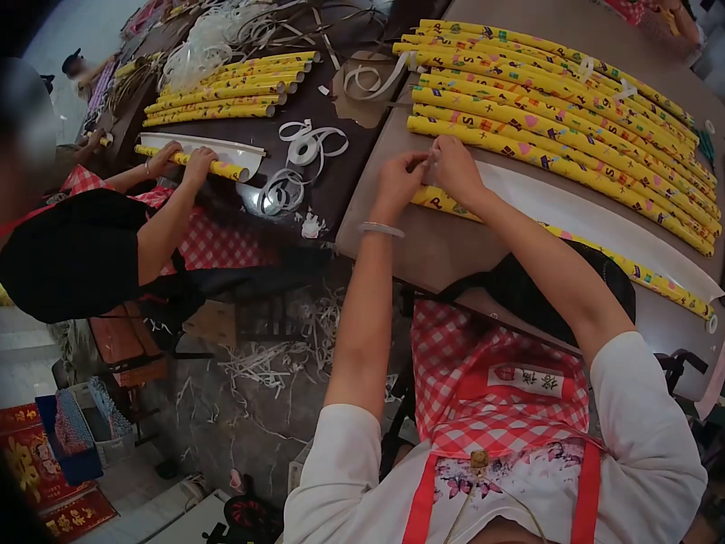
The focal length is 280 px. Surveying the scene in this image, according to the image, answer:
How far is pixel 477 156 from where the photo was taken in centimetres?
40.2

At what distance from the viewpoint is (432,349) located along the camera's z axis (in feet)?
1.702

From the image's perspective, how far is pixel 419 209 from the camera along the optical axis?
433 millimetres

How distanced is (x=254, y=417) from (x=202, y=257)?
1294 mm

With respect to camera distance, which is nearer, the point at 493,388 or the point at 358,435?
the point at 358,435

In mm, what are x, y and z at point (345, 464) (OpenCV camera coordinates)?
(-21, 182, 219)

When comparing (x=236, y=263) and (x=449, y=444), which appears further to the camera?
(x=236, y=263)

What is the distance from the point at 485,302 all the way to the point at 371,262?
0.637ft

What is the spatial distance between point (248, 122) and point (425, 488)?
73.3 cm

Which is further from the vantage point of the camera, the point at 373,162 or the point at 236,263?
the point at 236,263

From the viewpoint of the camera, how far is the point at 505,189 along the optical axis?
15.21 inches

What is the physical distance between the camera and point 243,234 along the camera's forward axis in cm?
70.8

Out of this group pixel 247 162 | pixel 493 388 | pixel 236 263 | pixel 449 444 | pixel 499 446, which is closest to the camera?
pixel 499 446

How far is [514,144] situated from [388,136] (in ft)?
0.702

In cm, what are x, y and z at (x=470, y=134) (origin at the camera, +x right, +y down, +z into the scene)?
(16.4, -21.6, 37.4)

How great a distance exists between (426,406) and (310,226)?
1.304ft

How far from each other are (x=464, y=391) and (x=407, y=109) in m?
0.513

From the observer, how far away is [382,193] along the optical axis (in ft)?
1.197

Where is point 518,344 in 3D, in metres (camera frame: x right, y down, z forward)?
(0.321, 0.154, 0.501)

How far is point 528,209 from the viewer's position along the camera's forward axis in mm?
372

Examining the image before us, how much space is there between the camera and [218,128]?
0.564 m

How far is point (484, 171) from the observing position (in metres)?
0.401

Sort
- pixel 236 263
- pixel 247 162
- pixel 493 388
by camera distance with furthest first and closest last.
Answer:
pixel 236 263, pixel 247 162, pixel 493 388
